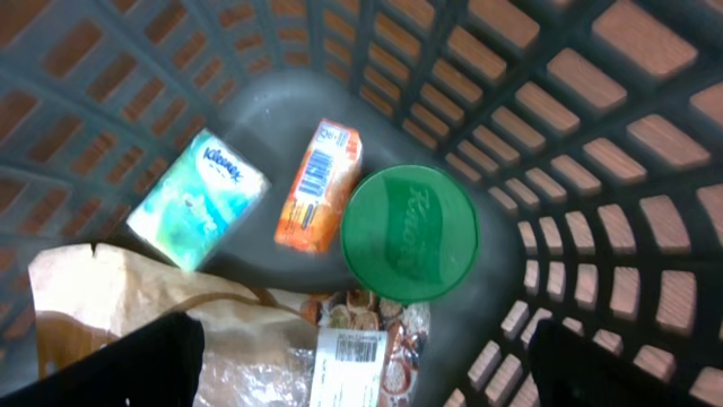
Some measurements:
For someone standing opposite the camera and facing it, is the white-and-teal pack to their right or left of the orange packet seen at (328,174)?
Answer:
right
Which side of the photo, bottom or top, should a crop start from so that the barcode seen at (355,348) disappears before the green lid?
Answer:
bottom
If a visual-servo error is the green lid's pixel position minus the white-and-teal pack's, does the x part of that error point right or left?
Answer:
right
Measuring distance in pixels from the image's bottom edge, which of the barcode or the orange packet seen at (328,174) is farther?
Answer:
the orange packet
